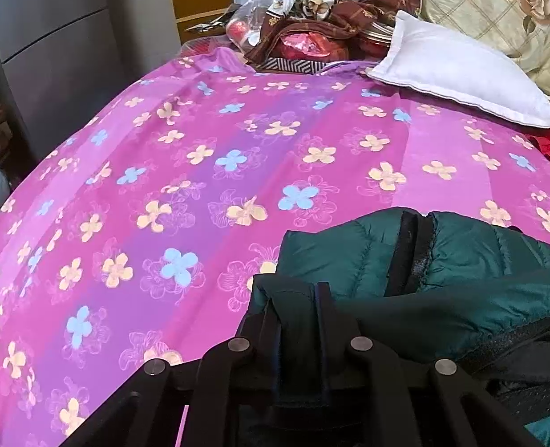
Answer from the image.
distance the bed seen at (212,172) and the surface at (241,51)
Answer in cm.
53.7cm
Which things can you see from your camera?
A flowered bedsheet, a white pillow, a dark green padded jacket or similar item, bags, and a black gripper.
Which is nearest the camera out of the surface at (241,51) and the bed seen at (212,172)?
The bed seen at (212,172)
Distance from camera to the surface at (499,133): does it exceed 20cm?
Yes
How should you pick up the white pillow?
Pinch a corner or edge firmly and lift it slowly, since it is soft and will sag.
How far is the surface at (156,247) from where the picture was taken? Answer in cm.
24.9cm
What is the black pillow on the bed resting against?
The pillow is white, not black.
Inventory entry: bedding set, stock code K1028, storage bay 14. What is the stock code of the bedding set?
K1028
